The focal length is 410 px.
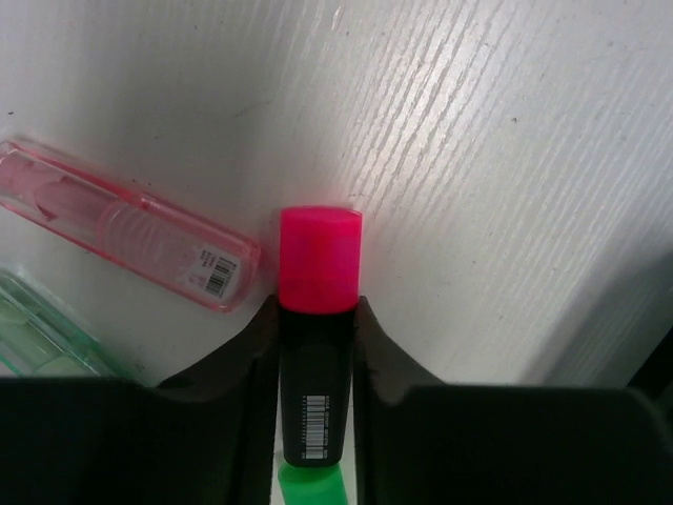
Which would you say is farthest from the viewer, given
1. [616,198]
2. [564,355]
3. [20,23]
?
[564,355]

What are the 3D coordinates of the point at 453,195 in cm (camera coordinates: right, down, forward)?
(3.9, -2.1, 13.9)

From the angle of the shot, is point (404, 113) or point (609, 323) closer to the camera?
point (404, 113)

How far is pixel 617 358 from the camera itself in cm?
16.9

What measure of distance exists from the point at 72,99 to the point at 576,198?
165 mm

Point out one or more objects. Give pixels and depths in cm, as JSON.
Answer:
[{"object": "pink capsule", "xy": [127, 254], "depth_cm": 12.7}, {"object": "pink cap", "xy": [318, 264], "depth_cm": 12.7}, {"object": "green capsule", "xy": [42, 327], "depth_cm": 13.9}]

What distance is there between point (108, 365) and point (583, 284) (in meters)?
0.180

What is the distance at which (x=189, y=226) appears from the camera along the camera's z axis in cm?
12.6

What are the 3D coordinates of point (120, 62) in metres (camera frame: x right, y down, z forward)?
(-0.063, -0.057, 0.118)

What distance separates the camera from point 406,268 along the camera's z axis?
14.8 cm

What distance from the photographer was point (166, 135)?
12.6 centimetres

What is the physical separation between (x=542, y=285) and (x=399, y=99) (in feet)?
0.286

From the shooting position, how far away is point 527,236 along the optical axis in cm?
14.6

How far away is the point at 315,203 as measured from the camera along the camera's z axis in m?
0.137

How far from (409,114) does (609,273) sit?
98 mm

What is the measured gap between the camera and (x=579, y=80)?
0.127m

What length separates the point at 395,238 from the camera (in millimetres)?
143
